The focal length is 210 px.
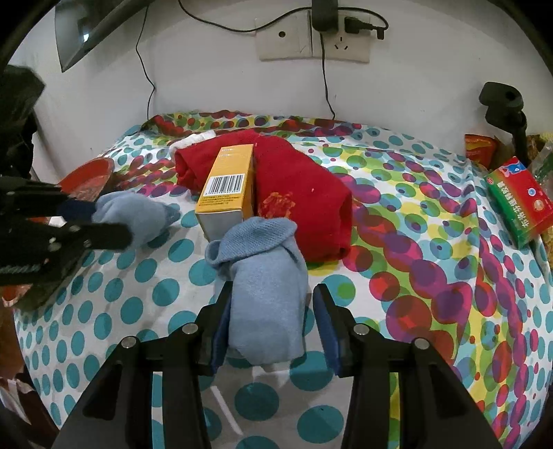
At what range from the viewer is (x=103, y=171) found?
0.961ft

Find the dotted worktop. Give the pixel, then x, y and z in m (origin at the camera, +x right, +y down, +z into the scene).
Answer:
(397, 276), at (0.087, 0.030, 0.133)

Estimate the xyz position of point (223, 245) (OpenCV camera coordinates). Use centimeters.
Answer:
(-2.9, 0.6, 11.5)

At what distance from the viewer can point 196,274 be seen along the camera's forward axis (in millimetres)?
152

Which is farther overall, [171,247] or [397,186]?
[397,186]

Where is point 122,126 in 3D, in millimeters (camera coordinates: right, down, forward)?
(-433, -306, 424)

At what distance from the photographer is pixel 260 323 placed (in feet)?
0.298

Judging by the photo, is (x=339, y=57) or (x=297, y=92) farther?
(x=297, y=92)

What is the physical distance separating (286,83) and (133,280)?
34.1 cm

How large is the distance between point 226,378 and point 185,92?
0.460 metres

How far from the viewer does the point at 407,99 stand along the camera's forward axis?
0.232 metres

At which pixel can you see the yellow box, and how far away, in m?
(226, 183), 0.136 m

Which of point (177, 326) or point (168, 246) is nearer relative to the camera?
point (177, 326)

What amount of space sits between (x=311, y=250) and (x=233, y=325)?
6.6cm

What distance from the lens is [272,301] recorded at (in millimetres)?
96

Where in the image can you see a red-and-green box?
(517, 200)

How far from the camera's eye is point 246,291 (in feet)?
0.319

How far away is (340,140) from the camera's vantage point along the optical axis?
264 millimetres

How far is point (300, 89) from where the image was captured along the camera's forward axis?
0.282 metres

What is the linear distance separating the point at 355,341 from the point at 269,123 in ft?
1.127
